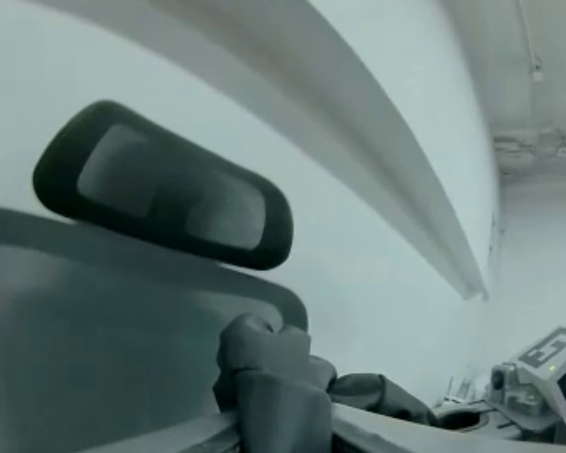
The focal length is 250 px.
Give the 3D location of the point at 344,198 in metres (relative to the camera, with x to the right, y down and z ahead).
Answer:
(0.159, -0.076, 0.654)

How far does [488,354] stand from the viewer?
6.811ft

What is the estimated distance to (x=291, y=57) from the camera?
1.624 ft

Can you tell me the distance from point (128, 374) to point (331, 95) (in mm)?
656

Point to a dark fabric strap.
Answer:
[281, 432]

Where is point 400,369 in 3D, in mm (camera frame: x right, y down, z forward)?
(514, 592, 894)

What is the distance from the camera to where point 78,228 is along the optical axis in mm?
242

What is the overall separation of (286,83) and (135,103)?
32.1 cm

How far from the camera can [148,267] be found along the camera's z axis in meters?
0.29

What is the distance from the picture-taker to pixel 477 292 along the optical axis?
2.08 meters

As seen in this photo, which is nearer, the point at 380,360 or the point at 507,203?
the point at 380,360

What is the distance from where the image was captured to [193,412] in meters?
0.27

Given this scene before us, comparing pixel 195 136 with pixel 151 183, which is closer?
pixel 151 183

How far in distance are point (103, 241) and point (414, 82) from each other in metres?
0.79

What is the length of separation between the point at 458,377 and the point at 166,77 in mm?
3061

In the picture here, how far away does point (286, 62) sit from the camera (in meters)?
0.51

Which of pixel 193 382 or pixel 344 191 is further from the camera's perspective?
pixel 344 191

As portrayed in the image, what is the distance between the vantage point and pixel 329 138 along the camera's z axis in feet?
2.06
